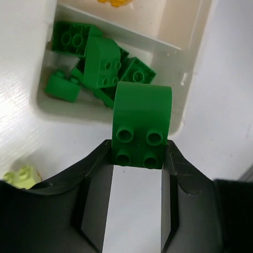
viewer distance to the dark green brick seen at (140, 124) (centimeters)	12
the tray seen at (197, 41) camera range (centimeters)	21
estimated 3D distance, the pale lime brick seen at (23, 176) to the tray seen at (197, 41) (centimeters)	22
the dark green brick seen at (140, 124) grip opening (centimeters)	3
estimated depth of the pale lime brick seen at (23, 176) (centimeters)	22
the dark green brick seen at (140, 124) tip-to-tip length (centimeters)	5
